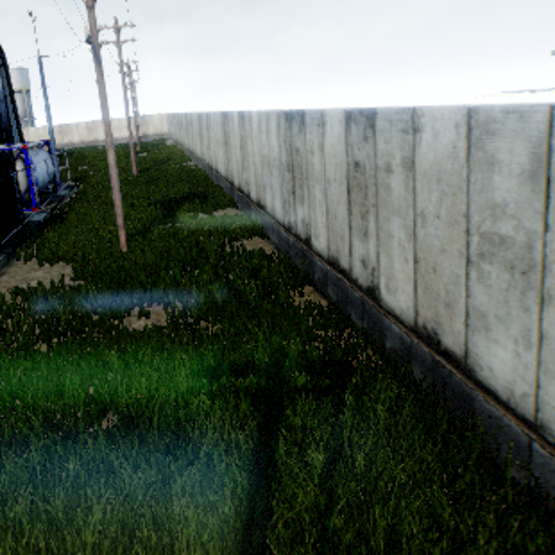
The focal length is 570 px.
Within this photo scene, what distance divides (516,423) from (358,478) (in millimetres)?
1604

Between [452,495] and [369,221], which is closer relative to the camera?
[452,495]

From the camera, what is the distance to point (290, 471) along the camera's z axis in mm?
5713

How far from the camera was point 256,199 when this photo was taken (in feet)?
59.9

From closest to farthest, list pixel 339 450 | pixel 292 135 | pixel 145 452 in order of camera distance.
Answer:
pixel 339 450, pixel 145 452, pixel 292 135

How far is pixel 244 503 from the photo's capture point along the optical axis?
18.3 ft

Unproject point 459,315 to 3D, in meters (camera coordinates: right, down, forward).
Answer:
(1.98, 0.42, 6.86)

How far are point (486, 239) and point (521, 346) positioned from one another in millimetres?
1090

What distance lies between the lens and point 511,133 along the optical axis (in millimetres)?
5480

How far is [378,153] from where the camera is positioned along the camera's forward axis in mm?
8402

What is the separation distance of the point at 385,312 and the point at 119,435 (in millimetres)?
4321

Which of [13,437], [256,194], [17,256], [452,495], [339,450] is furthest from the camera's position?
[256,194]

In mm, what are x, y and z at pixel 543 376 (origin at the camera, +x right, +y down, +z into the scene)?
(2300, 867, 5569)

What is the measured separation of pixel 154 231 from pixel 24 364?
361 inches

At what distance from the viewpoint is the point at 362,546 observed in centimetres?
491

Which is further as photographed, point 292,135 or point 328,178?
point 292,135

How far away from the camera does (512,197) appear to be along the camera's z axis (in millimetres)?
5599

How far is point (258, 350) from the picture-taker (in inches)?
348

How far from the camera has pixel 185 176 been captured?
3194 cm

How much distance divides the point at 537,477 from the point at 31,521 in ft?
15.8

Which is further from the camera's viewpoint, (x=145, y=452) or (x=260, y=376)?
(x=260, y=376)

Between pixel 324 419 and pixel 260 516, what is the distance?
2.14 meters

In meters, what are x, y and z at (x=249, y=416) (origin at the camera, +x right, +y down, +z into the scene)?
(-0.38, 1.70, 7.17)
